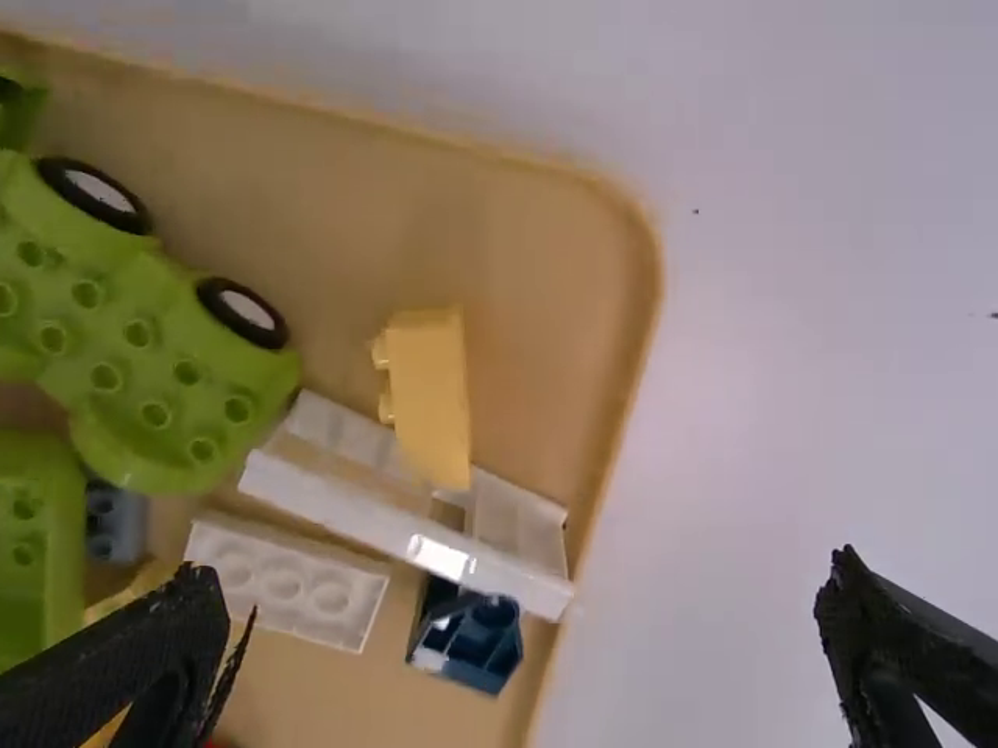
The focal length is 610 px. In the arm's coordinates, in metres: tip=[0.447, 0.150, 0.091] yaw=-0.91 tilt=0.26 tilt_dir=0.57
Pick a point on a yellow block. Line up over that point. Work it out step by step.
Yellow block: at (426, 393)
Spot straight below the gripper: (507, 418)
Error right in the image ~ -0.024 m
Error up in the image ~ 0.015 m
Image right, in the arm's axes = (cos(yaw), sin(yaw)) = (cos(-0.91), sin(-0.91)) = (0.614, -0.790)
Image up, in the arm's axes = (-sin(yaw), cos(yaw)) = (0.790, 0.614)
Move = error right * image right + error up * image up = -0.024 * (0.614, -0.790) + 0.015 * (0.790, 0.614) = (-0.003, 0.028) m
New position = tip + move = (0.447, 0.150) + (-0.003, 0.028) = (0.444, 0.178) m
Length of the move = sqrt((-0.003)**2 + 0.028**2) = 0.028 m
Lined up before moving (within 0.02 m)? 0.028 >= 0.02, so no
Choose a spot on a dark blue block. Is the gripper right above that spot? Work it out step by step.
Dark blue block: at (468, 638)
Spot straight below the gripper: (507, 418)
Error right in the image ~ -0.013 m
Error up in the image ~ -0.063 m
Image right, in the arm's axes = (cos(yaw), sin(yaw)) = (cos(-0.91), sin(-0.91)) = (0.614, -0.790)
Image up, in the arm's axes = (-sin(yaw), cos(yaw)) = (0.790, 0.614)
Move = error right * image right + error up * image up = -0.013 * (0.614, -0.790) + (-0.063) * (0.790, 0.614) = (-0.058, -0.028) m
New position = tip + move = (0.447, 0.150) + (-0.058, -0.028) = (0.389, 0.122) m
Length of the move = sqrt((-0.058)**2 + (-0.028)**2) = 0.064 m
Lined up (within 0.02 m)? 0.064 >= 0.02, so no
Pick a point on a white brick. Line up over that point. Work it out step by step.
White brick: at (287, 582)
Spot straight below the gripper: (507, 418)
Error right in the image ~ -0.075 m
Error up in the image ~ -0.054 m
Image right, in the arm's axes = (cos(yaw), sin(yaw)) = (cos(-0.91), sin(-0.91)) = (0.614, -0.790)
Image up, in the arm's axes = (-sin(yaw), cos(yaw)) = (0.790, 0.614)
Move = error right * image right + error up * image up = -0.075 * (0.614, -0.790) + (-0.054) * (0.790, 0.614) = (-0.089, 0.026) m
New position = tip + move = (0.447, 0.150) + (-0.089, 0.026) = (0.358, 0.176) m
Length of the move = sqrt((-0.089)**2 + 0.026**2) = 0.093 m
Lined up before moving (within 0.02 m)? 0.093 >= 0.02, so no
